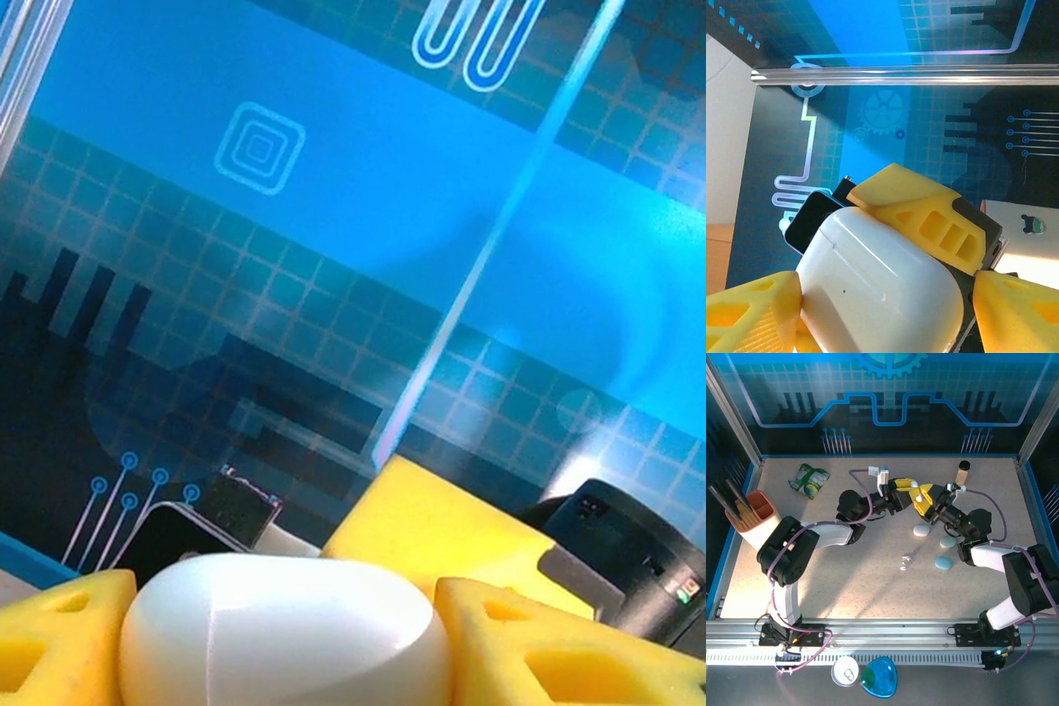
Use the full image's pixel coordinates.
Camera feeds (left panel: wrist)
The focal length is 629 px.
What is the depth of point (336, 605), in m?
0.075
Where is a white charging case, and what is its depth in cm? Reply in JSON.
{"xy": [279, 642], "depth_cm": 7.2}
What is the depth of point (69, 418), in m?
0.659
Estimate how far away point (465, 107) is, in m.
0.599
